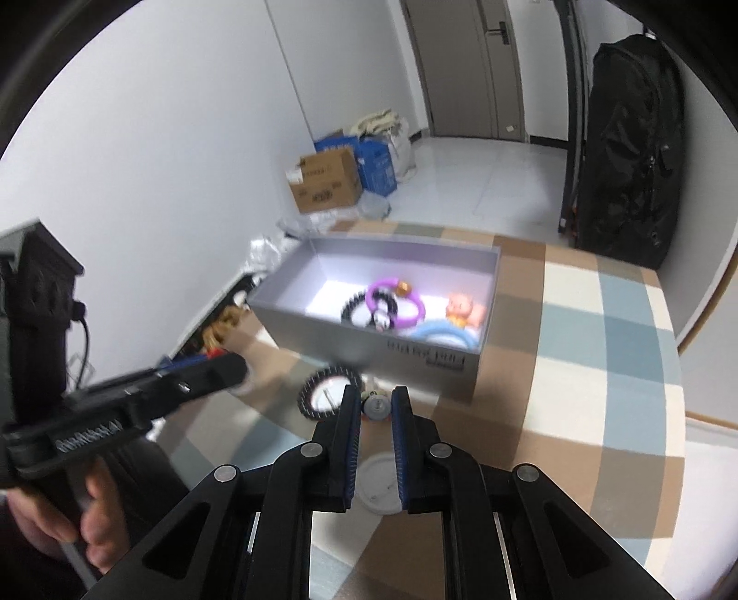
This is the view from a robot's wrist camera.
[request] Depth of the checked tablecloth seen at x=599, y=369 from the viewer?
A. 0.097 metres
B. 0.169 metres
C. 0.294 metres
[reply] B. 0.169 metres
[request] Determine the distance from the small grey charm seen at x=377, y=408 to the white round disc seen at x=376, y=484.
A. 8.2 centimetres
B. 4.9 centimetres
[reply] A. 8.2 centimetres
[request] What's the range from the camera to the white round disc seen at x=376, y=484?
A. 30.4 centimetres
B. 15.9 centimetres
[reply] B. 15.9 centimetres
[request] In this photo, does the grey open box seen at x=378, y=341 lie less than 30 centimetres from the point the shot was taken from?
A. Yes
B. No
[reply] A. Yes
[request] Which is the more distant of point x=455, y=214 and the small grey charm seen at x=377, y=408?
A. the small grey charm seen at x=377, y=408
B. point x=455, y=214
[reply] B. point x=455, y=214
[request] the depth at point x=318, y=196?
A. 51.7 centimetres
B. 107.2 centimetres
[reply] B. 107.2 centimetres
